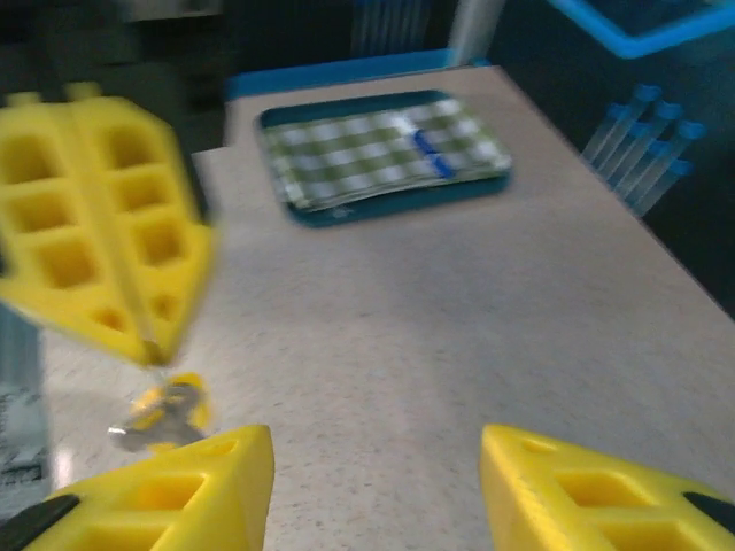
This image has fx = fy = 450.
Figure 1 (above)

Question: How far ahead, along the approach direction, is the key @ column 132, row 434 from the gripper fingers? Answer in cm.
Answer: 2.3 centimeters

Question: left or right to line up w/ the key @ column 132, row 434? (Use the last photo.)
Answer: left

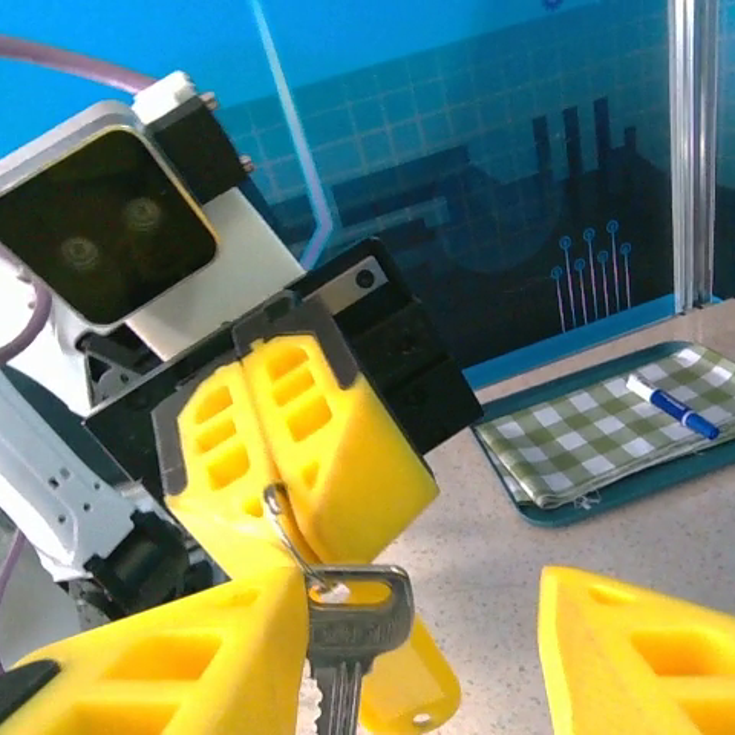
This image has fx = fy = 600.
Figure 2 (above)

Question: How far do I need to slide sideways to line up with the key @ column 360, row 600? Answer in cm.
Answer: 1.1 centimeters left

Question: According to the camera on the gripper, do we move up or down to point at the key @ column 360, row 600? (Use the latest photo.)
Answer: down

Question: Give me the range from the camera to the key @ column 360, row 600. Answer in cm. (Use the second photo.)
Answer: 10.7 centimeters

